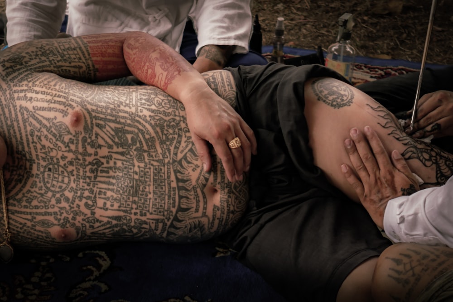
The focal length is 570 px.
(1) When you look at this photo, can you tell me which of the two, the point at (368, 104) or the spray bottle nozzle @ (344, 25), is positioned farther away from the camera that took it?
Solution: spray bottle nozzle @ (344, 25)
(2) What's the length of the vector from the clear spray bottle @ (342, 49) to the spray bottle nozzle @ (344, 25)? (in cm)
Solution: 13.0
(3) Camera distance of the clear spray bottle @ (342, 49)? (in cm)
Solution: 169.8
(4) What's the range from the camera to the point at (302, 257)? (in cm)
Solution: 102.4
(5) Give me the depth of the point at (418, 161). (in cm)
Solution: 106.1
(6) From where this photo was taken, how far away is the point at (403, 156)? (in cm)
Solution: 106.2
